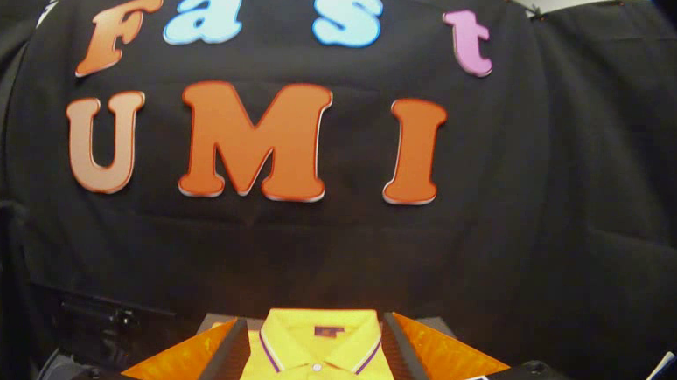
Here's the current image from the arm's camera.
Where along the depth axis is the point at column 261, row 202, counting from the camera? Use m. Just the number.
0.687
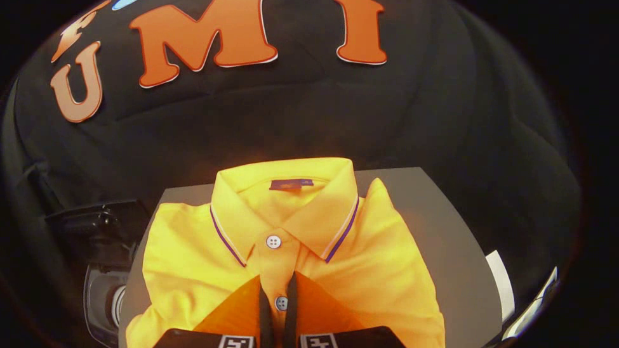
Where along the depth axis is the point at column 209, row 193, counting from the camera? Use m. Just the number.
0.237
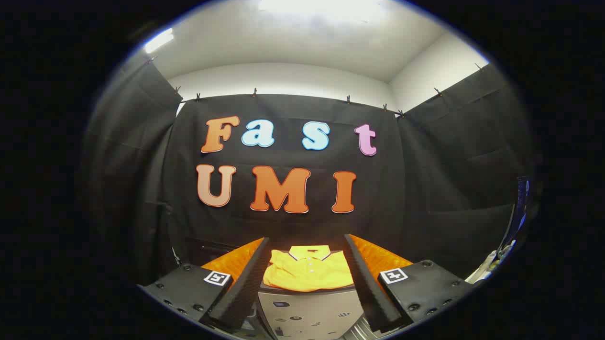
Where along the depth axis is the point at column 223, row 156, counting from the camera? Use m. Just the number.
0.985
